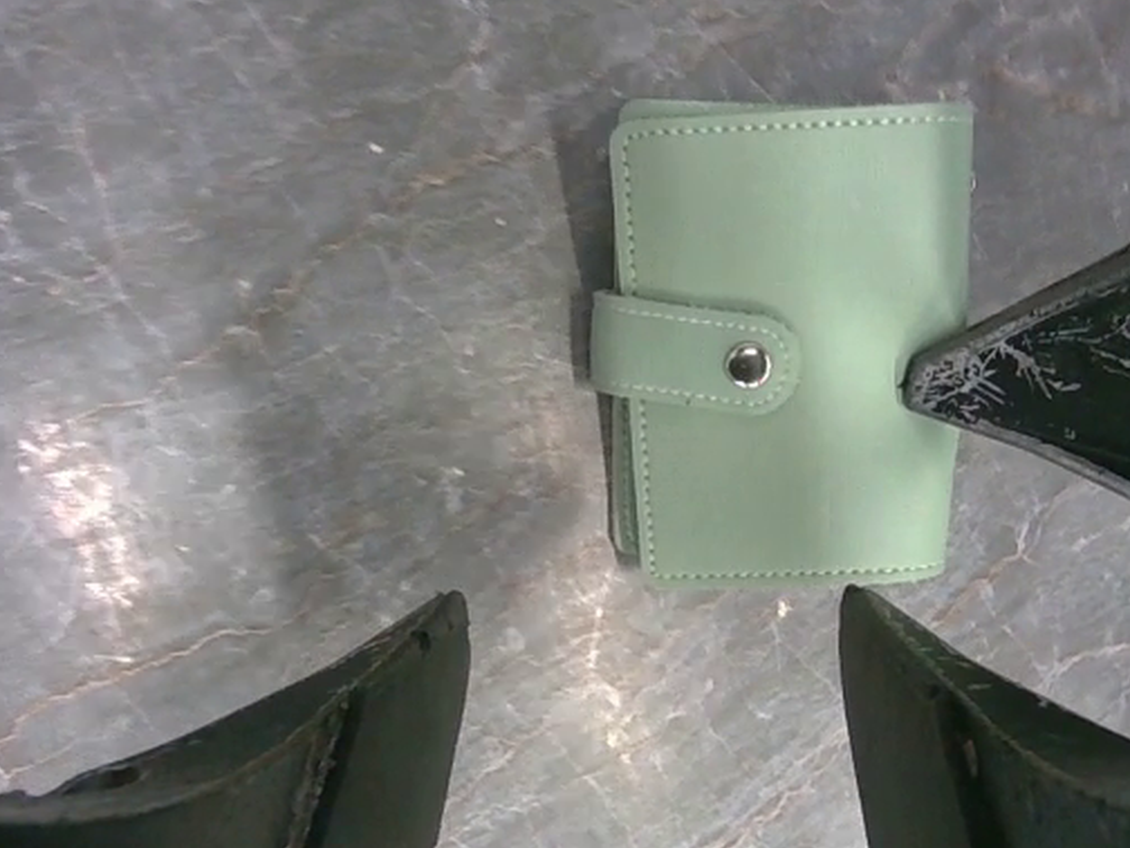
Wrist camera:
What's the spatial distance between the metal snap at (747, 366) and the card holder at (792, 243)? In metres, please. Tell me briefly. Roughly 0.027 m in a straight line.
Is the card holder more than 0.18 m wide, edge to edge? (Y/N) N
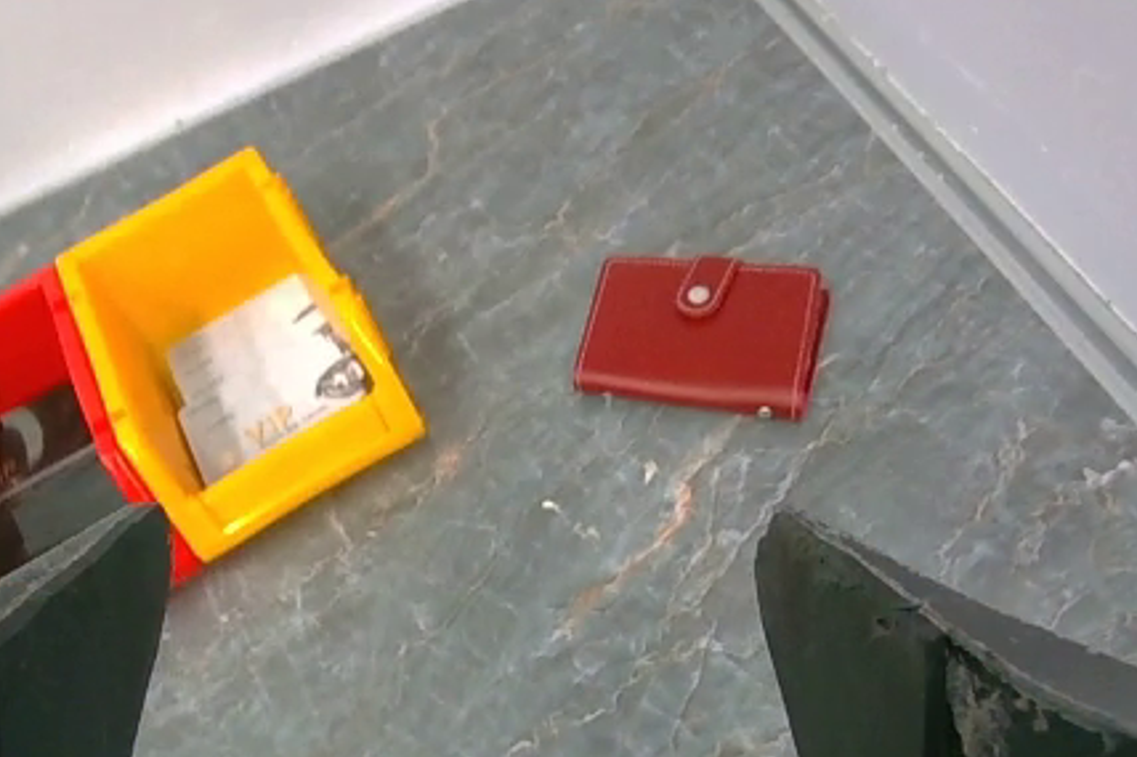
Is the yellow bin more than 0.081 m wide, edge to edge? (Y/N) Y
